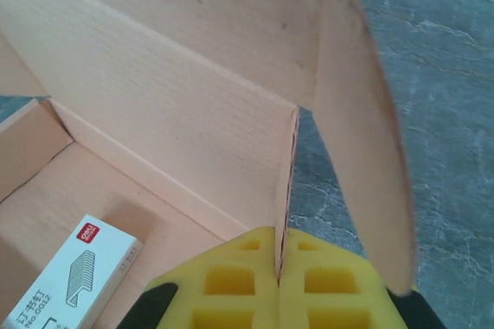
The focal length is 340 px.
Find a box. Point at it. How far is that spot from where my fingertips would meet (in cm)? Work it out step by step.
Where the fingertips would meet: at (281, 245), depth ≈ 9.3 cm
Box: at (72, 290), depth ≈ 15.6 cm
Ahead = object depth - fingertip depth = 15.6 - 9.3 = 6.3 cm
Right of the fingertips ≈ -9.7 cm
Down from the fingertips ≈ 4.5 cm
Distance = √(ahead² + right² + down²) = √(6.3² + (-9.7)² + 4.5²) = 12.4 cm
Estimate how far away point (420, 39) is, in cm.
23.4
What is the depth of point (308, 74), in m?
0.06
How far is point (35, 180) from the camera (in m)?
0.20
